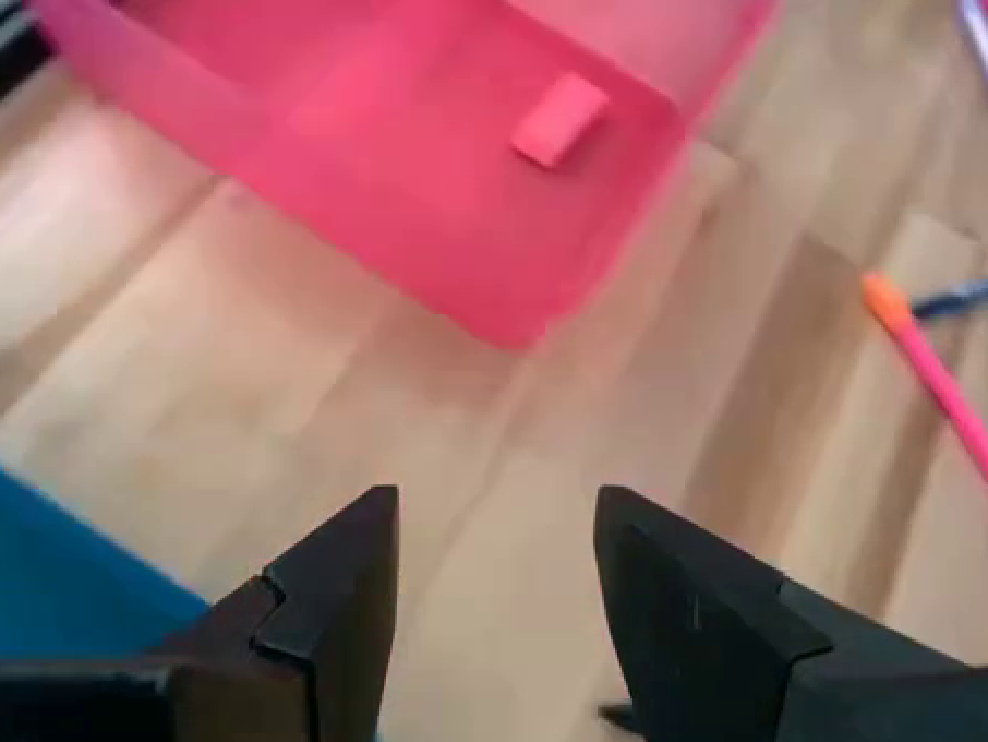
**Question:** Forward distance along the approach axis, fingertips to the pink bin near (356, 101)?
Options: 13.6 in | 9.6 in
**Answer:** 9.6 in

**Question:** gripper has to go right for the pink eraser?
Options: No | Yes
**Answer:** Yes

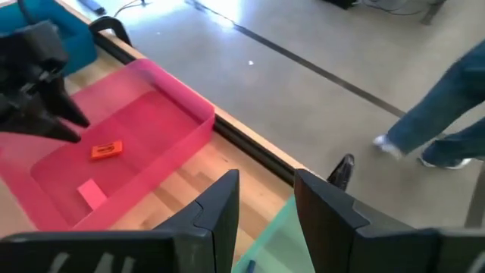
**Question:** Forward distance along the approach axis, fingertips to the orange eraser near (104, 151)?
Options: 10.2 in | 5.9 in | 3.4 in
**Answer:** 10.2 in

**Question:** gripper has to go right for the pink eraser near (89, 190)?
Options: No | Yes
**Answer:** No

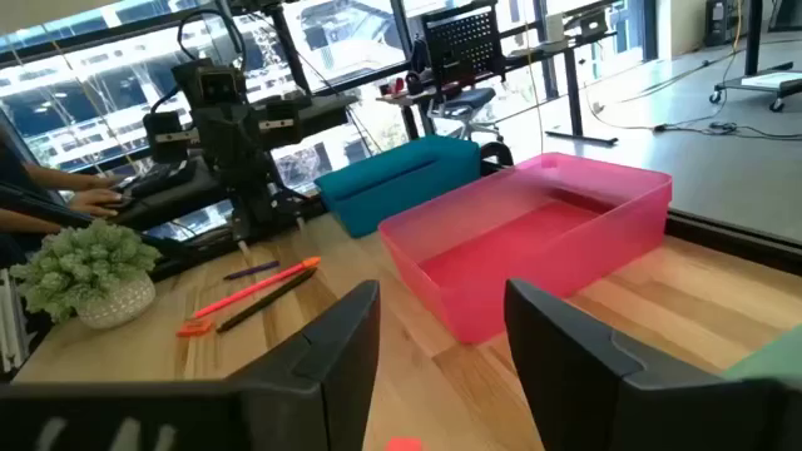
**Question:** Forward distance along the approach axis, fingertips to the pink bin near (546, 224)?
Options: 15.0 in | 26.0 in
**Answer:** 15.0 in

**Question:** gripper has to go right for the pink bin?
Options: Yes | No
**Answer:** Yes

